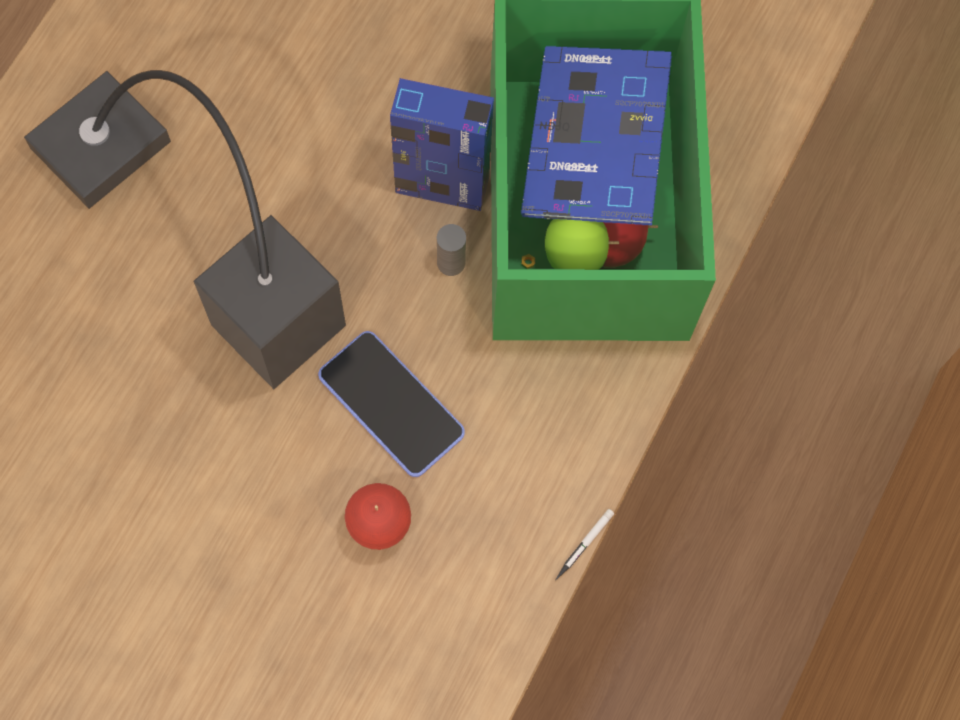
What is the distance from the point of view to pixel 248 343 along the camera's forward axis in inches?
60.96

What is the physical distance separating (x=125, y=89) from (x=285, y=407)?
0.355m

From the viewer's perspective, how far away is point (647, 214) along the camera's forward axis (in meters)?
1.549

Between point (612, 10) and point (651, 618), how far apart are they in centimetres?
117.6

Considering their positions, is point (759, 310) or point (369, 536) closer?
point (369, 536)

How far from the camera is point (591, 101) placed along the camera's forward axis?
1599 mm

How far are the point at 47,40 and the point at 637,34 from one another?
2.067ft

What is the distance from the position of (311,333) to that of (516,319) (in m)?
0.200

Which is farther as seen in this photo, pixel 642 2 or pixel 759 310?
pixel 759 310

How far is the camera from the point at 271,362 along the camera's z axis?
5.149 ft

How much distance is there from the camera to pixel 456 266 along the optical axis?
5.443ft

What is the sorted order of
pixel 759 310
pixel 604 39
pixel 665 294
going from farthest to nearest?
pixel 759 310, pixel 604 39, pixel 665 294

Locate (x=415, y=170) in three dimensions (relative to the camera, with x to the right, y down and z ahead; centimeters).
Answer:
(-6.5, -19.0, 164.4)

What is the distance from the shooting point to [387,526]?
1542mm

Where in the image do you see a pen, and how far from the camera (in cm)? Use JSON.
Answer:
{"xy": [586, 542], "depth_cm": 158.9}

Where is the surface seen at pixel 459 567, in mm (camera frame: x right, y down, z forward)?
(-20, 200, 1586)

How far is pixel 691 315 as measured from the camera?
5.225ft

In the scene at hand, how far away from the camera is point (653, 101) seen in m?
1.588

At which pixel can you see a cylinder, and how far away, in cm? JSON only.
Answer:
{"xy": [451, 249], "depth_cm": 161.8}
